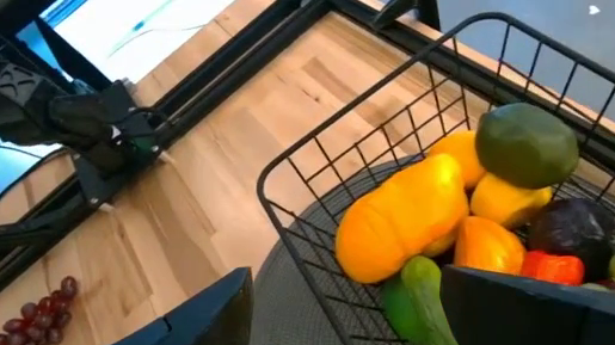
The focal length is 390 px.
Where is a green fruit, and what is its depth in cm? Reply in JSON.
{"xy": [527, 149], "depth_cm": 27.0}
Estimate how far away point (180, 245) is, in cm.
46.2
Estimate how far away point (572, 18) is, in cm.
142.2
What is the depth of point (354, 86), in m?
0.473
